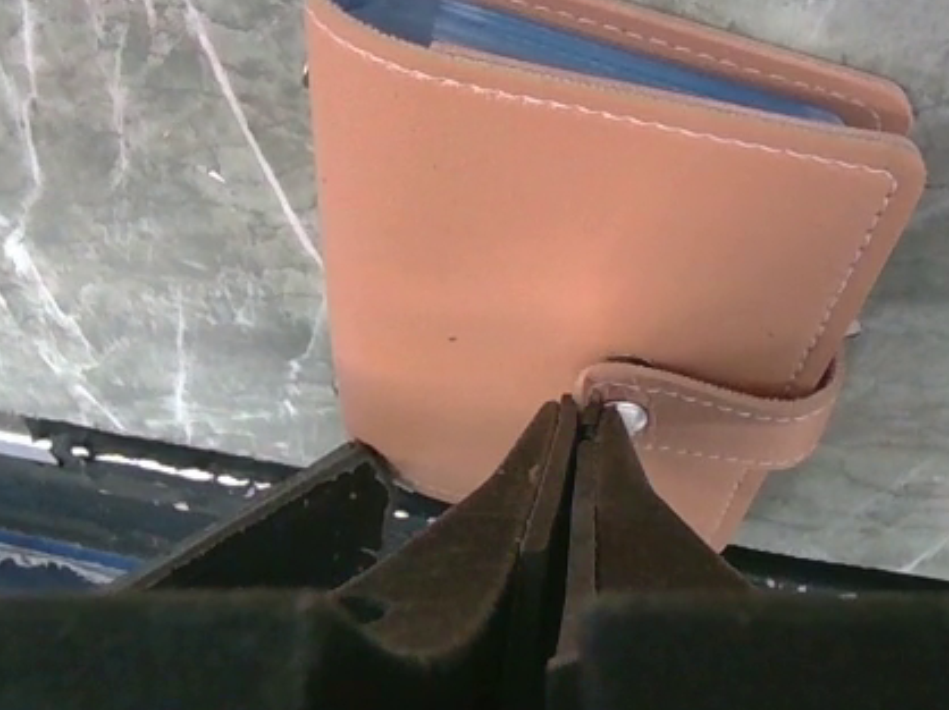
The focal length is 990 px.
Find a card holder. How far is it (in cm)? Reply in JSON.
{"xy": [623, 184], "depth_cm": 12.3}
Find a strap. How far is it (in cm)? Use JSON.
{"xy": [709, 423], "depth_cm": 14.8}
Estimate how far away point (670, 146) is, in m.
0.118
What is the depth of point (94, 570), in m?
0.298
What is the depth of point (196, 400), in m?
0.218
